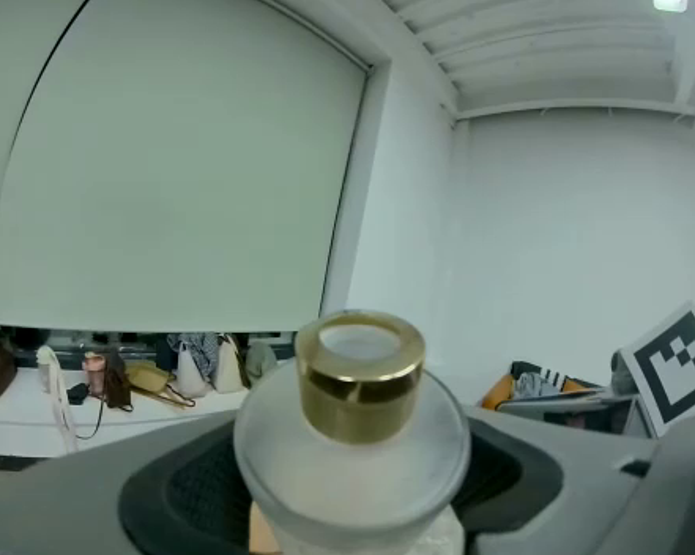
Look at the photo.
Q1. What's the camera's distance to point <489, 248>? I need it in cm.
A1. 181 cm from the camera.

Q2. Guess how far the frosted container at <352, 456> is from the lens. I need it in cm.
A2. The depth is 7 cm.

Q3. Is the distance from the camera to point <169, 141> smaller than the distance from the camera to point <356, 89>? Write 1 for yes and 0 for no.
A3. 1

Q4. Compute the depth of point <315, 202> in camera coordinates. I need it in cm.
A4. Looks like 143 cm.

Q5. Say how far point <353, 317> is from the frosted container at <352, 456>. I need it in cm.
A5. Roughly 5 cm.

